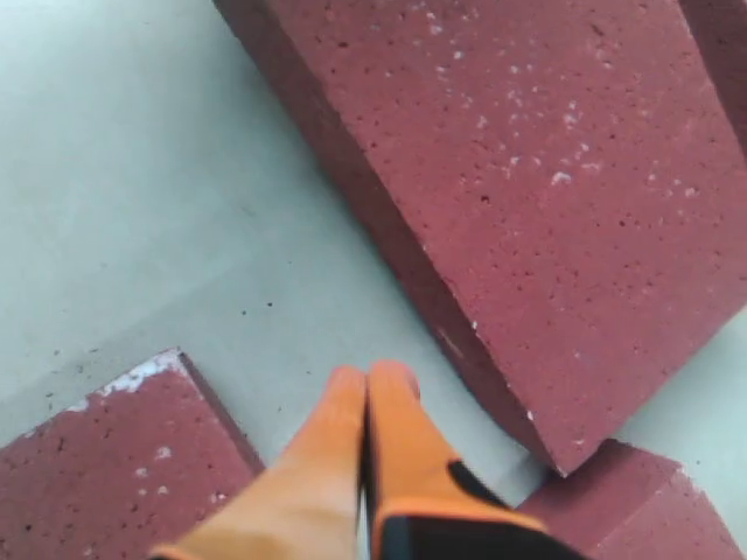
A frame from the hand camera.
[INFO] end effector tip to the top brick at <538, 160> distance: 4.3 inches
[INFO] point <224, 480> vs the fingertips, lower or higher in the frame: lower
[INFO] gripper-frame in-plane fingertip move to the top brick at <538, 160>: right by 2.2 inches, up by 1.4 inches
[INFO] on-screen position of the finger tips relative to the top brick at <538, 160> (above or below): below
